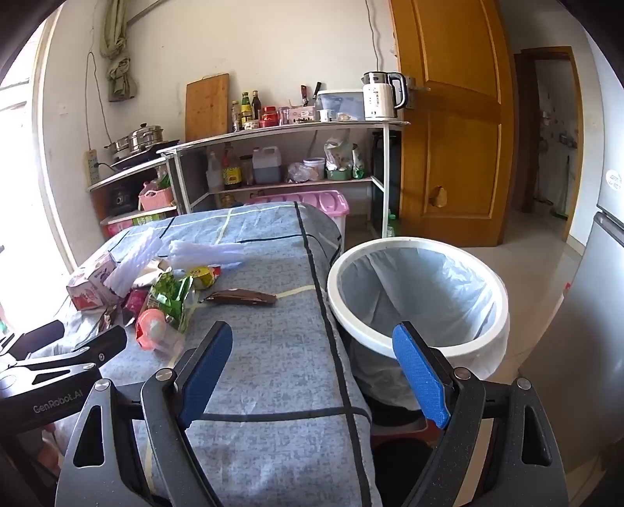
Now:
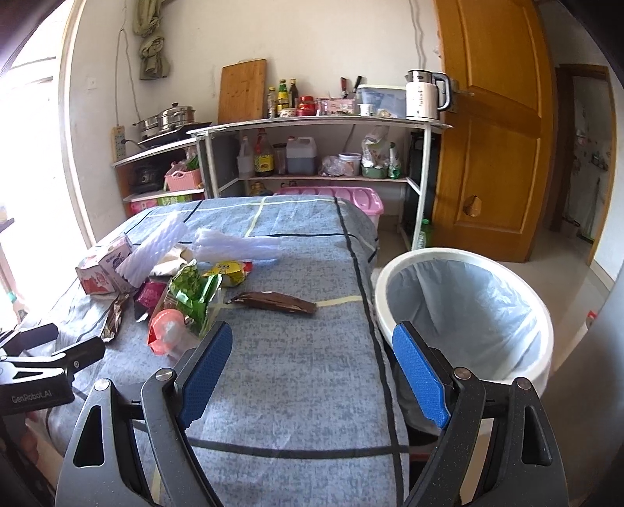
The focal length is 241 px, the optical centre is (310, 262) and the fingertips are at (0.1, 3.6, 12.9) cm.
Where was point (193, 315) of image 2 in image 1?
[172, 313]
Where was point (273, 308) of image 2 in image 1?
[239, 302]
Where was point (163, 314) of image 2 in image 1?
[147, 314]
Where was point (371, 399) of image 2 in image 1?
[323, 368]
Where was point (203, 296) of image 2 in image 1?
[179, 296]
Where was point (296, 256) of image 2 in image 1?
[259, 258]
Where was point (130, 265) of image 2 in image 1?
[115, 279]
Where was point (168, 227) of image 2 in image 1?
[146, 242]
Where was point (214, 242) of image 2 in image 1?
[185, 251]
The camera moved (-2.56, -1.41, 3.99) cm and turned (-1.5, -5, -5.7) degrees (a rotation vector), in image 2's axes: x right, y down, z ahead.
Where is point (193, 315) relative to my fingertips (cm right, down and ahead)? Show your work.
Match in image 1: (172, 313)
Lens distortion: significant, but it mostly cancels in the depth
Corrected for the turn = (172, 313) rotated by (1.5, 5, 5.7) degrees = (195, 292)
Shift in y = 292 - 315 = -23 px
Pixels from centre = 292 - 262 = 30 px
Depth = (focal length * move down - pixels from centre * move ahead) / shift = (241 * (-1.41) - 30 * 3.99) / (-23) = (-339.81 - 119.7) / (-23) = -459.51 / (-23) = 20.0 cm
Right of the camera ≈ -10.8 cm
Down from the camera ≈ 4.9 cm
From the fingertips = (right, down, depth) - fingertips = (-10.8, 4.9, 20.0) - (0.1, 3.6, 12.9) = (-10.9, 1.3, 7.1) cm
Between the fingers? no
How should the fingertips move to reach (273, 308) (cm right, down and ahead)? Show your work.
Match in image 1: (239, 302)
Lens distortion: small
Corrected for the turn = (239, 302) rotated by (1.5, 5, 5.7) degrees = (258, 289)
Shift in y = 289 - 308 = -19 px
Pixels from centre = 289 - 262 = 27 px
Depth = (focal length * move down - pixels from centre * move ahead) / shift = (241 * (-1.41) - 27 * 3.99) / (-19) = (-339.81 - 107.73) / (-19) = -447.54 / (-19) = 23.6 cm
Right of the camera = (x - centre x) * depth / focal length = (273 - 310) * 23.6 / 241 = -3.6 cm
Down from the camera = (y - centre y) * depth / focal length = (308 - 262) * 23.6 / 241 = 4.5 cm
From the fingertips = (right, down, depth) - fingertips = (-3.6, 4.5, 23.6) - (0.1, 3.6, 12.9) = (-3.7, 0.9, 10.7) cm
Between the fingers? no
